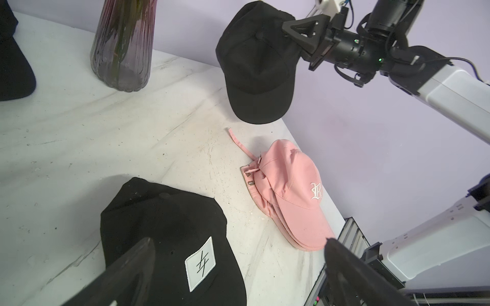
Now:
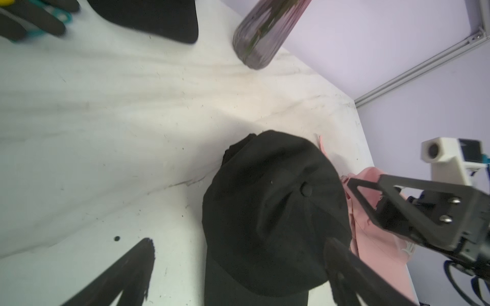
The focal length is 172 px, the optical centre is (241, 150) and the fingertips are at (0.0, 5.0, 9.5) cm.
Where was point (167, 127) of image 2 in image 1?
[21, 215]
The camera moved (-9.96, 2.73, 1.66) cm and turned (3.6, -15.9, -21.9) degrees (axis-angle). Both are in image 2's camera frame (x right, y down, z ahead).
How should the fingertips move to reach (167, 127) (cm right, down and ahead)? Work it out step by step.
In image 1: (21, 215)
Lens distortion: small
With the camera's turn undone = (21, 215) rotated by (-3.6, 15.9, 21.9) degrees = (107, 150)
Parallax in x = 107 - 167 = -60 px
Pixels from centre = 107 - 241 = -134 px
Depth = (focal length · move right - pixels from centre · move ahead) / parallax = (172 · (-9.96) - (-134) · 1.66) / (-60) = (-1713.12 - (-222.44)) / (-60) = -1490.68 / (-60) = 24.8 cm
Right of the camera = (x - centre x) · depth / focal length = (167 - 241) · 24.8 / 172 = -10.7 cm
Down from the camera = (y - centre y) · depth / focal length = (127 - 150) · 24.8 / 172 = -3.3 cm
From the fingertips = (right, down, depth) - fingertips = (-10.7, -3.3, 24.8) - (0.0, 5.0, 9.5) = (-10.7, -8.3, 15.3) cm
Would closing now pinch that exact spot? no
